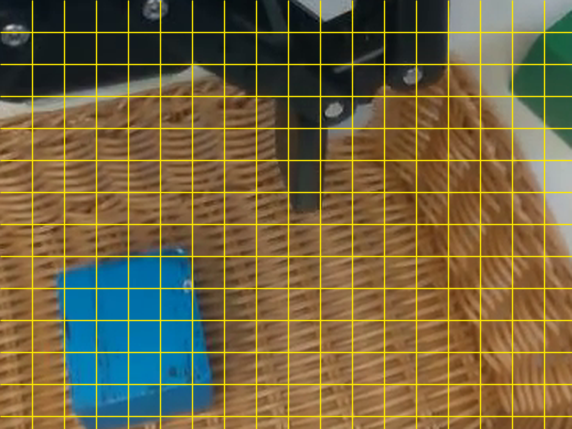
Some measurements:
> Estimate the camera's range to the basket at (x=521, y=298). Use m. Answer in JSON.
{"value_m": 0.374}
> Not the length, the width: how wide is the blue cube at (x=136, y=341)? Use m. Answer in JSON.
{"value_m": 0.050}
